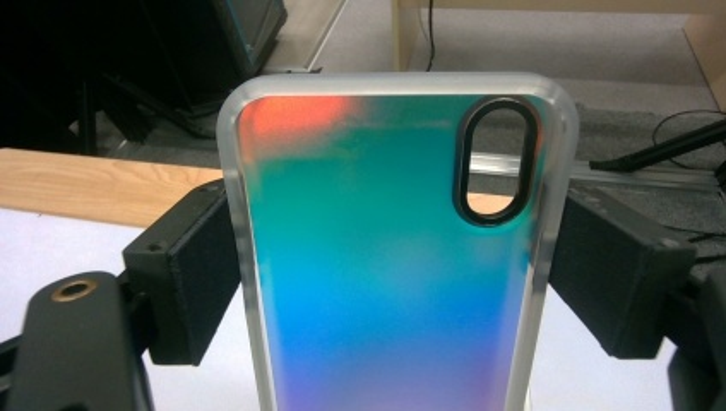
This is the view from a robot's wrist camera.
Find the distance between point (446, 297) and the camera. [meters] 0.084 m
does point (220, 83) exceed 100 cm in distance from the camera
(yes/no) Yes
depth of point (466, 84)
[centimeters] 6.6 cm
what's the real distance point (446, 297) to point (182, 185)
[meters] 0.422 m
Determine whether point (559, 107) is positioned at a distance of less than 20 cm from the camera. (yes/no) Yes
